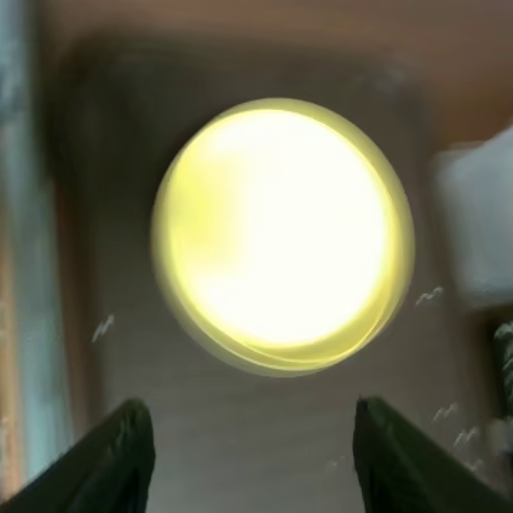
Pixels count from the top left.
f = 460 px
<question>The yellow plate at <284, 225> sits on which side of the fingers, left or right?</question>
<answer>Going by the photo, right.</answer>
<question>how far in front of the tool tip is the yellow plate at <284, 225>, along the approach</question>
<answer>25.0 cm more.</answer>
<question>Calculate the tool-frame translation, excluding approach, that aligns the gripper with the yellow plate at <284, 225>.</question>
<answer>You'd move 2.7 cm right and 5.9 cm down.</answer>
